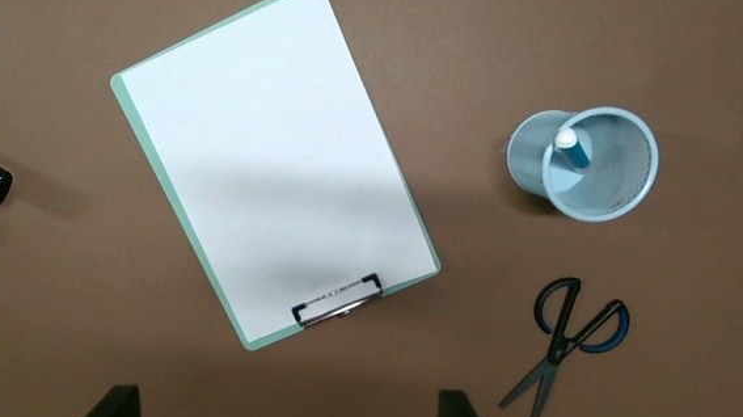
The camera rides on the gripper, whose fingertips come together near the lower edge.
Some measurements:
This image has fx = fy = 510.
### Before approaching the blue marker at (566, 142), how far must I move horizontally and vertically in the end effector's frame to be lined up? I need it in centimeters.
In the end effector's frame, pointing the fingers straight at the blue marker at (566, 142) calls for a shift of 19.0 cm to the right and 9.0 cm up.

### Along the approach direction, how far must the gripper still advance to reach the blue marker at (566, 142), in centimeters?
The axial distance from the jaws to the blue marker at (566, 142) is 21.9 cm.

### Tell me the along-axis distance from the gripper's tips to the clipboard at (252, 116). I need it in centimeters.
In the gripper's forward direction, the gap from the tips to the clipboard at (252, 116) measures 34.3 cm.

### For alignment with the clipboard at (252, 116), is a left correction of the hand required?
Yes

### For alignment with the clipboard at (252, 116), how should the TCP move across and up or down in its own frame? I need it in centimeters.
Aligning the claw with the clipboard at (252, 116) in the gripper frame takes 5.8 cm to the left and 11.9 cm up.

